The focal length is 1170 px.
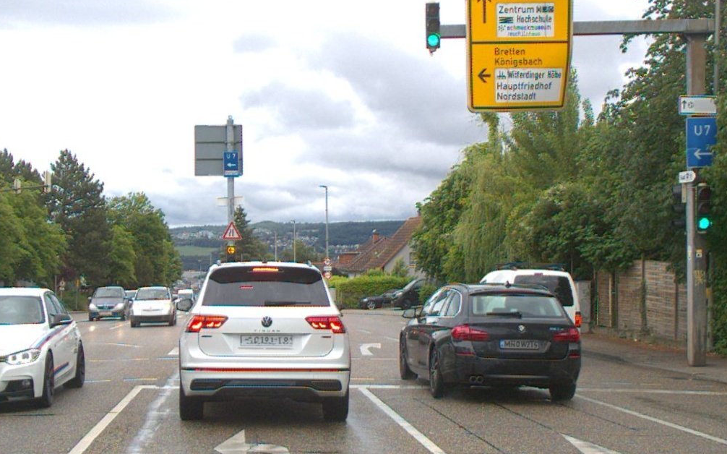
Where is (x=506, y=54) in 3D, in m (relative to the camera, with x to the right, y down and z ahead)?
(2.67, -3.08, 22.42)

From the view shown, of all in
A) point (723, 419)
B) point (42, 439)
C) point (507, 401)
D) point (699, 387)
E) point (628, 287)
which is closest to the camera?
point (42, 439)

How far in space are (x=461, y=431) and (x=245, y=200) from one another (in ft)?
123

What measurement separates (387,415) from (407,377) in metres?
5.56

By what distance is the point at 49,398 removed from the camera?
1418cm

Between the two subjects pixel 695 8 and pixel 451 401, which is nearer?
pixel 451 401

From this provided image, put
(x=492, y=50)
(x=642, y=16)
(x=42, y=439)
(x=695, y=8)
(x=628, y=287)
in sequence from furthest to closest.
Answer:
(x=628, y=287), (x=642, y=16), (x=695, y=8), (x=492, y=50), (x=42, y=439)

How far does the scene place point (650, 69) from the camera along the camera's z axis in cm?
2739

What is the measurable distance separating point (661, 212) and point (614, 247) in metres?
3.94

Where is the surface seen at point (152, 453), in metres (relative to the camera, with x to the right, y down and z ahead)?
(-1.85, 1.89, 10.04)

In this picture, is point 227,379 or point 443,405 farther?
point 443,405

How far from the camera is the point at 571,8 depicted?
22.5 meters

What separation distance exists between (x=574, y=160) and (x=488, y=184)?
975cm

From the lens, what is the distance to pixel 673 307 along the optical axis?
28.6 metres

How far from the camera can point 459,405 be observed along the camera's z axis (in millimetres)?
14200

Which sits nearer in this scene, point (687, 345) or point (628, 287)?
point (687, 345)

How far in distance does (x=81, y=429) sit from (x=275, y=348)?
2.11 meters

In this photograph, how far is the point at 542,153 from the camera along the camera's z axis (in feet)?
119

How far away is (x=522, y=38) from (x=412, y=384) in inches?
320

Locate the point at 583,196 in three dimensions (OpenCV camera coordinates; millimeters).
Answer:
(6171, -809, 33695)

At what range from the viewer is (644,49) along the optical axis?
22982 mm

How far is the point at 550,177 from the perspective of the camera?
37871 millimetres

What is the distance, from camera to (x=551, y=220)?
34007 mm
